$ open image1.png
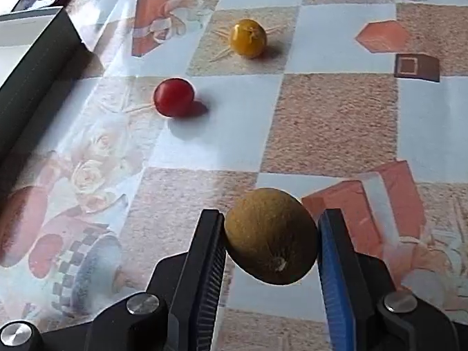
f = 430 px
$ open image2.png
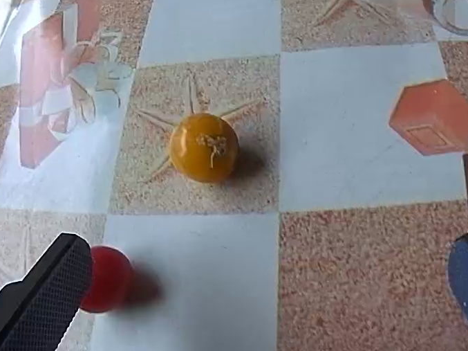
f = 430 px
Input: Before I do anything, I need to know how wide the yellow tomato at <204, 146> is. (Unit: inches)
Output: 0.9 in
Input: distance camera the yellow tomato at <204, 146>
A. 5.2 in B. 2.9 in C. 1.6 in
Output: A
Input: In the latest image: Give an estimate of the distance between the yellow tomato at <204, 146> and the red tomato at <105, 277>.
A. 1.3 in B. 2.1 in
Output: B
